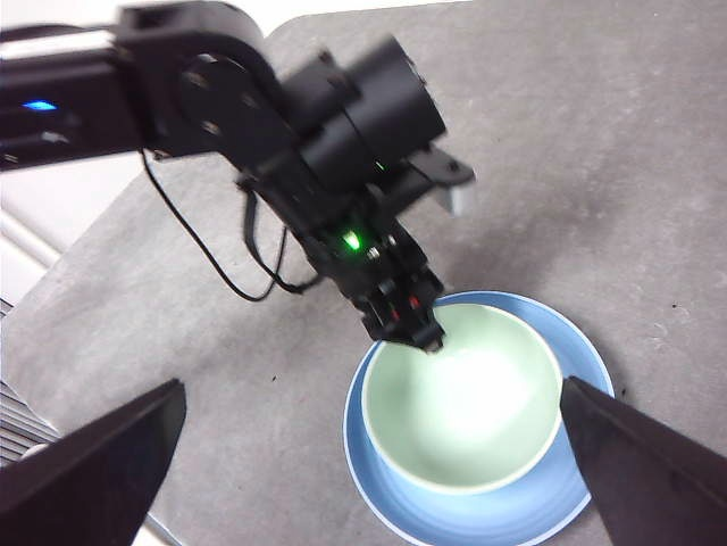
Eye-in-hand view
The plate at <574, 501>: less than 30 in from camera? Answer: Yep.
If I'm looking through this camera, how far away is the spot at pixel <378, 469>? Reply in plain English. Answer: Approximately 15.4 in.
